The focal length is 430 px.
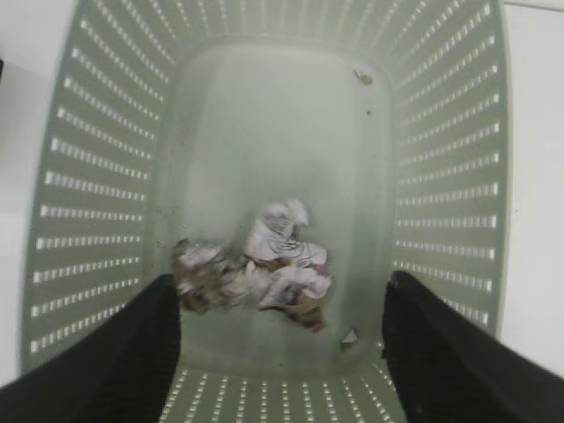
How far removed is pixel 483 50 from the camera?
6.50 inches

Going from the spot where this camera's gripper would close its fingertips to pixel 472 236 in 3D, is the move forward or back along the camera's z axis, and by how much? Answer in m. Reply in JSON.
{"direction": "forward", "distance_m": 0.045}

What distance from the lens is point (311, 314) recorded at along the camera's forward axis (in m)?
0.229

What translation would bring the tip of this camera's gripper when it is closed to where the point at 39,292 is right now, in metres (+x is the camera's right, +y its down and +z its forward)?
(-0.081, 0.007, 0.025)

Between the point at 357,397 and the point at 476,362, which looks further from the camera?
the point at 357,397

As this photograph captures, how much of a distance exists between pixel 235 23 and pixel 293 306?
0.152 meters

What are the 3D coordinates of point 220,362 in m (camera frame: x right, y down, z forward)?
(-0.033, 0.086, 0.224)

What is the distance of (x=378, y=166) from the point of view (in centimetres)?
23.8

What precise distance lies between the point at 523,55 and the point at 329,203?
0.464 ft

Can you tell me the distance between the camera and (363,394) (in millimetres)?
202

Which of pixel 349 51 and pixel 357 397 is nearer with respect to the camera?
pixel 357 397

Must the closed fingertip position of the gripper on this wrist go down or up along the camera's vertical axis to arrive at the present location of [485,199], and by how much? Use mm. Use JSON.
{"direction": "up", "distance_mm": 24}

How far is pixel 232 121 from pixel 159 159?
44 mm

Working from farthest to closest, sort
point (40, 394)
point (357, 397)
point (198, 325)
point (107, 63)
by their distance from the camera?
1. point (198, 325)
2. point (357, 397)
3. point (107, 63)
4. point (40, 394)

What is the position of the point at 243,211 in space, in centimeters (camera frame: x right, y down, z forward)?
(-2.2, 0.8, 23.2)

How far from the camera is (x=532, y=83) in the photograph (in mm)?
248

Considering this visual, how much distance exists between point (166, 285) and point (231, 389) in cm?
12.2

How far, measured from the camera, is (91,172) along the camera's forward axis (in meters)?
0.176

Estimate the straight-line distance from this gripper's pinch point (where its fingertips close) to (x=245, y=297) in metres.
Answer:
0.109

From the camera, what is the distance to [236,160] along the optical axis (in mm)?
236

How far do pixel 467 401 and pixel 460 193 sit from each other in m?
0.120

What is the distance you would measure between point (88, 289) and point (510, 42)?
25.6 cm

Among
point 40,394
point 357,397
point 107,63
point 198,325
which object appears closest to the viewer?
point 40,394

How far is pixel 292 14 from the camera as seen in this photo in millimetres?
221

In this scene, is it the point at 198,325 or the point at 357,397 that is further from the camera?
the point at 198,325

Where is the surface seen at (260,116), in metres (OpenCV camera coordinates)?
(-0.013, -0.044, 0.240)

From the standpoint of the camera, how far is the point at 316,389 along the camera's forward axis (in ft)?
0.699
